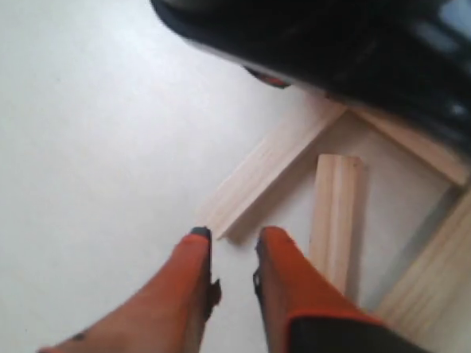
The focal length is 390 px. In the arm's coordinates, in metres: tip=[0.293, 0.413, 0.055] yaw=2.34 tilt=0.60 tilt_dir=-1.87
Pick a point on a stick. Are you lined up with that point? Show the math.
Stick: pixel (338, 173)
Where the gripper would land if lowered straight down: (279, 241)
Error right in the image ≈ 0.028 m
Error up in the image ≈ 0.032 m
Image right, in the arm's axes = (cos(yaw), sin(yaw)) = (cos(2.34), sin(2.34)) = (-0.696, 0.718)
Image up, in the arm's axes = (-sin(yaw), cos(yaw)) = (-0.718, -0.696)
Move = error right · image right + error up · image up = 0.028 · (-0.696, 0.718) + 0.032 · (-0.718, -0.696) = (-0.042, -0.002) m
New position = tip + move = (0.293, 0.413) + (-0.042, -0.002) = (0.251, 0.411) m
Distance to move = √((-0.042)² + (-0.002)²) = 0.042 m
Lined up (within 0.02 m)? 0.042 ≥ 0.02, so no
